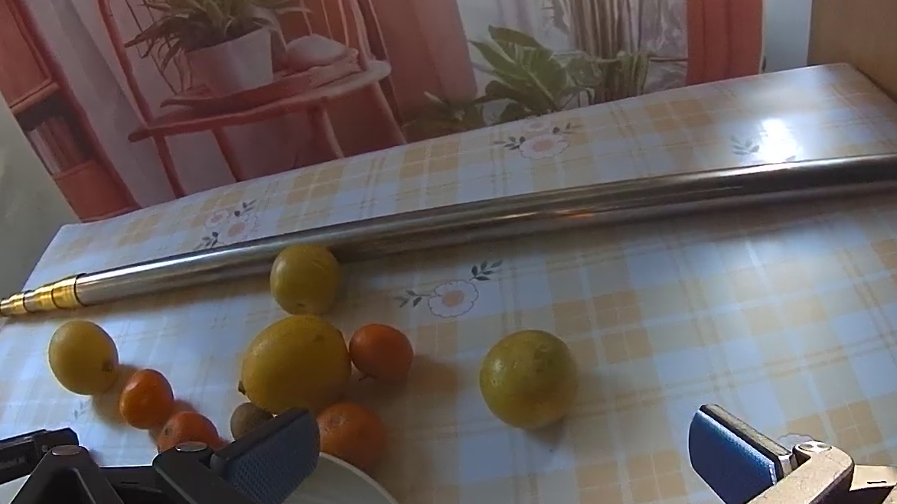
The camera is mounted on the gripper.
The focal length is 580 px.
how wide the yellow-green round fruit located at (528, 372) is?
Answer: 0.046 m.
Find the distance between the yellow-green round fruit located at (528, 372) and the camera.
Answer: 0.260 m.
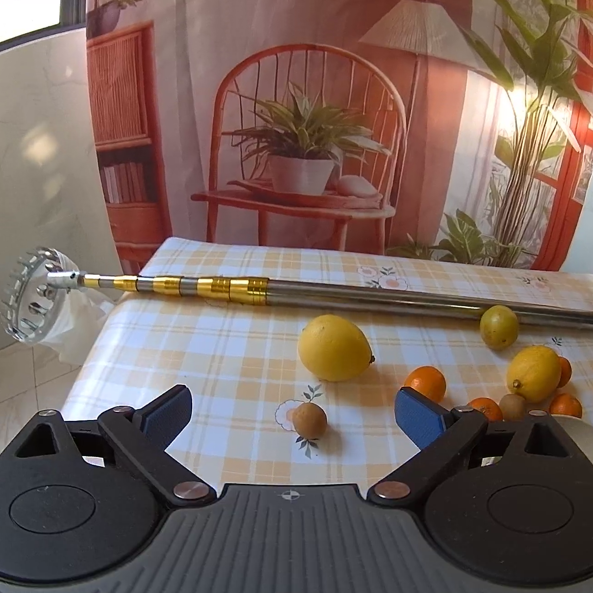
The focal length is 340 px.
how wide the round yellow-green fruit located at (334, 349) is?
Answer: 0.061 m.
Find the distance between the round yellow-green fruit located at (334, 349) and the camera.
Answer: 0.270 m.
